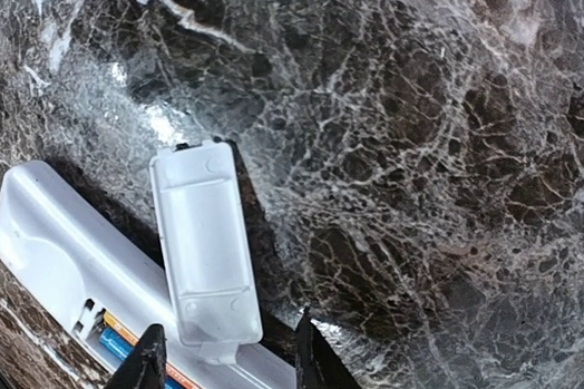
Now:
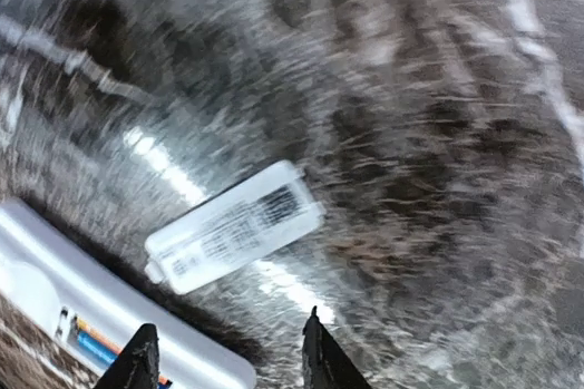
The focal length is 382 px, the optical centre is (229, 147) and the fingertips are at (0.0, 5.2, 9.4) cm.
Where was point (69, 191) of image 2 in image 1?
[115, 154]
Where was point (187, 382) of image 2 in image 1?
out of view
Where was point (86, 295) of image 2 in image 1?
[119, 284]
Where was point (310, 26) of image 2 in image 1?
out of view
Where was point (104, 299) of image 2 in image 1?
[142, 291]
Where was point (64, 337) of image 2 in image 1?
[84, 333]
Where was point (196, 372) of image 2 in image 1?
[242, 382]
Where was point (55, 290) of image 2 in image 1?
[81, 275]
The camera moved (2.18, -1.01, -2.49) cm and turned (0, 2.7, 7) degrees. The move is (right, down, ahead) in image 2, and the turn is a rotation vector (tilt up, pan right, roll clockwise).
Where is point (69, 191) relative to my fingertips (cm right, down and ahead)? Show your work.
Same point in image 1: (115, 154)
Lens distortion: too large to triangulate
Depth by eye ≈ 14.2 cm
Right of the camera ≈ -6.3 cm
Down from the camera ≈ 1.8 cm
From the fingertips = (right, down, depth) - fingertips = (-6.3, 1.8, 14.2) - (0.0, 5.2, 9.4) = (-6.3, -3.4, 4.8) cm
Between the fingers? no
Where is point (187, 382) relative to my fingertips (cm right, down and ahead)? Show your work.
Same point in image 1: out of view, so can't triangulate
Depth by eye ≈ 12.1 cm
Right of the camera ≈ -1.5 cm
Down from the camera ≈ 8.6 cm
From the fingertips = (right, down, depth) - fingertips = (-1.5, 8.6, 12.1) - (0.0, 5.2, 9.4) = (-1.5, 3.4, 2.7) cm
Between the fingers? no
